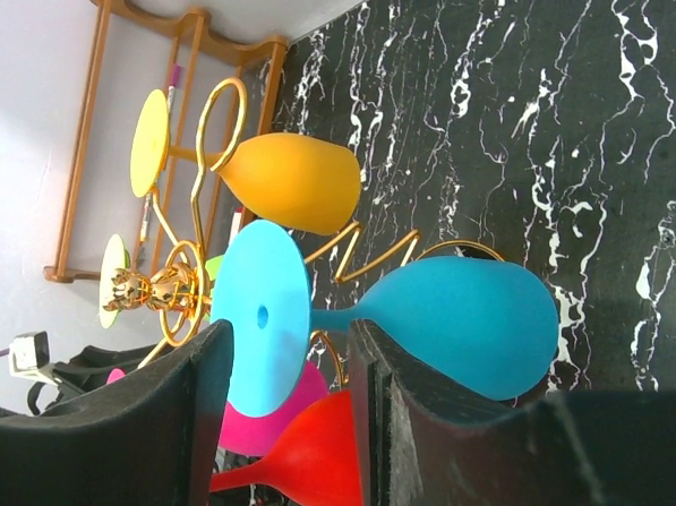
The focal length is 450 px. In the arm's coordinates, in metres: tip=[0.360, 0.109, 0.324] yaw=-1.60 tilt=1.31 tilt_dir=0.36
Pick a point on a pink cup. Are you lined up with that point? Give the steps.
Pink cup: pixel (249, 436)
Where the gripper would land if it went straight down: (452, 338)
Error right in the image ≈ -0.205 m
Error up in the image ≈ -0.062 m
Image right, in the arm's axes = (cos(yaw), sin(yaw)) = (cos(-1.60), sin(-1.60)) = (-0.029, -1.000)
Image up, in the arm's axes = (-sin(yaw), cos(yaw)) = (1.000, -0.029)
Move = error right × image right + error up × image up = -0.205 × (-0.029, -1.000) + (-0.062) × (1.000, -0.029) = (-0.056, 0.207) m
Target = tip + move = (0.360, 0.109) + (-0.056, 0.207) = (0.304, 0.316) m
Length of the move = √((-0.056)² + 0.207²) = 0.214 m
Lined up (within 0.02 m)? 0.214 ≥ 0.02, so no
